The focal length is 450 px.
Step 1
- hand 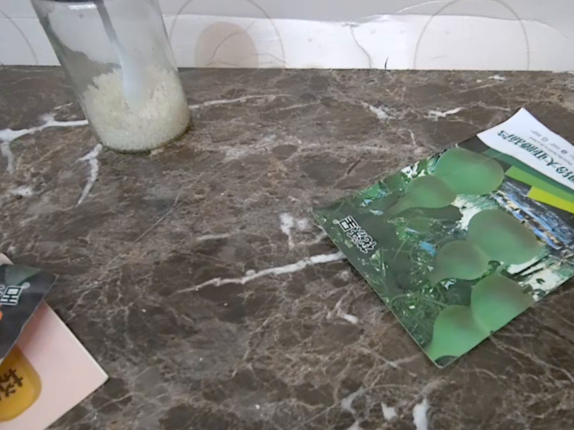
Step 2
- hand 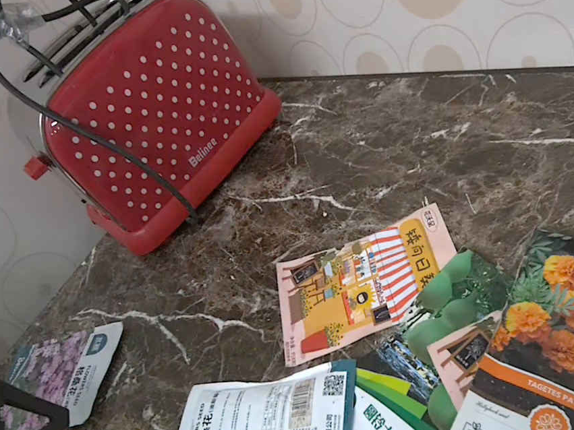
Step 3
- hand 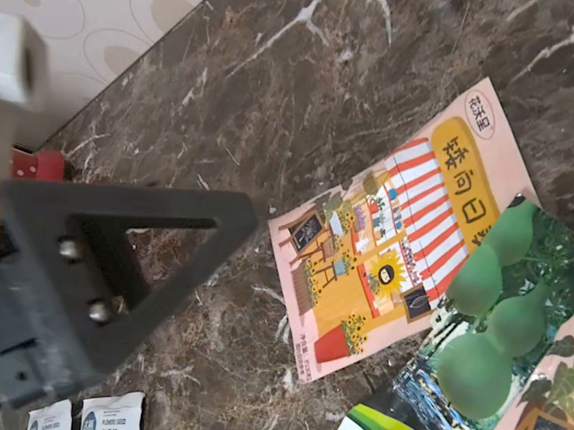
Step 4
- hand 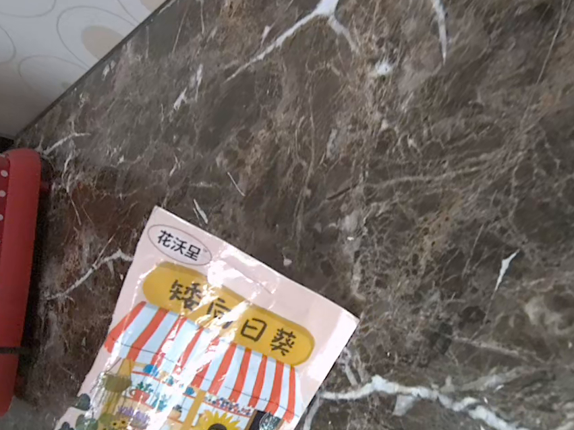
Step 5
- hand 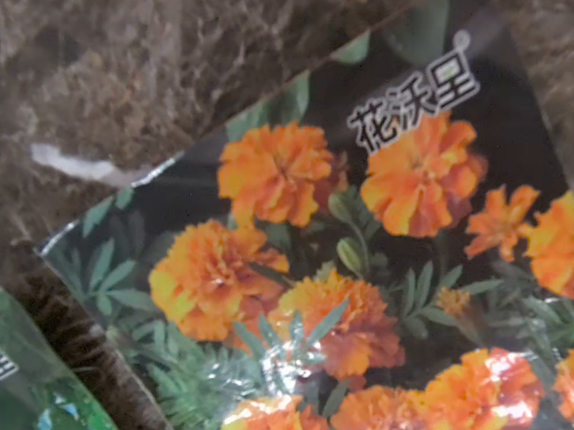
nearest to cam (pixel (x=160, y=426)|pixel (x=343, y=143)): pixel (x=343, y=143)
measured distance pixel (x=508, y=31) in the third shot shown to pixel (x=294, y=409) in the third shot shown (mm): 247
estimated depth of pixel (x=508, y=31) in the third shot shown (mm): 249
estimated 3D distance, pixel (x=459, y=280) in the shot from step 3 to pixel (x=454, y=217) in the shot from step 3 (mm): 34
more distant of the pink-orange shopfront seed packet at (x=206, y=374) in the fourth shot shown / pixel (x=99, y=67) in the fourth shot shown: pixel (x=99, y=67) in the fourth shot shown
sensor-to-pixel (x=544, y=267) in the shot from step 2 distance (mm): 306
